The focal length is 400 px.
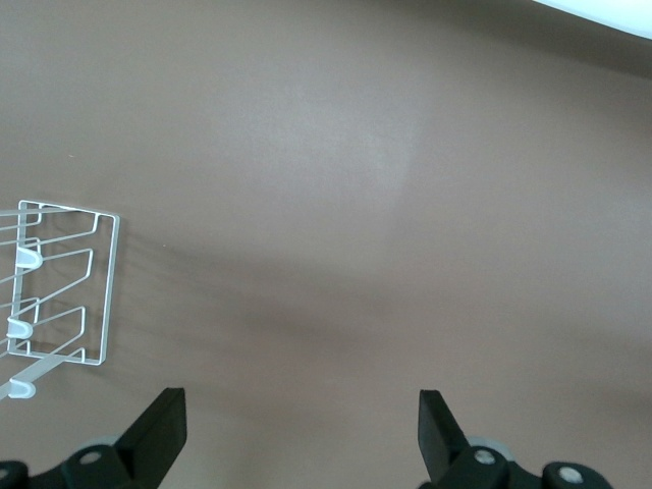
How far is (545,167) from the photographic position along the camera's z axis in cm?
58.3

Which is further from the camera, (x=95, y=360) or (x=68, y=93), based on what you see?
(x=95, y=360)

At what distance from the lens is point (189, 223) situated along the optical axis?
22.50 inches

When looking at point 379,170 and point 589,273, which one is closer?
point 379,170

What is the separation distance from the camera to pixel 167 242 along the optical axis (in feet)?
1.883

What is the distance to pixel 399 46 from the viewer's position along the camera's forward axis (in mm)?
547

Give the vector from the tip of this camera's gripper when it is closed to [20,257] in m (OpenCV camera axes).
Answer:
(-0.321, -0.053, 0.256)

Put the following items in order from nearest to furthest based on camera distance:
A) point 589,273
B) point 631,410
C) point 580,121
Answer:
point 580,121 < point 589,273 < point 631,410

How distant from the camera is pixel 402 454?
2.114ft

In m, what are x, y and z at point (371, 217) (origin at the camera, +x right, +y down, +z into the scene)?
(0.062, -0.046, 0.583)

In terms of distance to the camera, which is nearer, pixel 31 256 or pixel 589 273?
pixel 31 256

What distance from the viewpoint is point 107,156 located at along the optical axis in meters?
0.552

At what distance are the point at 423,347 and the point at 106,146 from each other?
553mm

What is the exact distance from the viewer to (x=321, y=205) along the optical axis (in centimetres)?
57.6

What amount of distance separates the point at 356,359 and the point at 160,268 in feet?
1.068

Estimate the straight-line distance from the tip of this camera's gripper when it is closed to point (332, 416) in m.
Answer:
0.507

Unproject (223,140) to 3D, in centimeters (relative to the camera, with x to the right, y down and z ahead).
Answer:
(-14.9, -15.4, 55.6)

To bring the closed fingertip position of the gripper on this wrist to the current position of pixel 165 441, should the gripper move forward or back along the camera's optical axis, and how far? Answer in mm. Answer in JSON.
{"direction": "back", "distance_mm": 31}

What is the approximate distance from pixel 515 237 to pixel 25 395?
67.5cm

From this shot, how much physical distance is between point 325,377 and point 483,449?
53.6cm

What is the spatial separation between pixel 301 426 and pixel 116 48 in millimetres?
614

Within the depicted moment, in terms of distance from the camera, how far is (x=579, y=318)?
0.622m

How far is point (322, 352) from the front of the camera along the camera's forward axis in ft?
2.004

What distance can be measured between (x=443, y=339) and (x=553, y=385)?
20.5 cm

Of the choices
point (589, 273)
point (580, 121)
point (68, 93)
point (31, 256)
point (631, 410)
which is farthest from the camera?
point (631, 410)

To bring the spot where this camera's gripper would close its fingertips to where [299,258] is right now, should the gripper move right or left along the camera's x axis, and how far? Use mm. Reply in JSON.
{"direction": "left", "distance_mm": 34}

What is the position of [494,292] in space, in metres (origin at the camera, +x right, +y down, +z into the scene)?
(0.256, 0.068, 0.609)
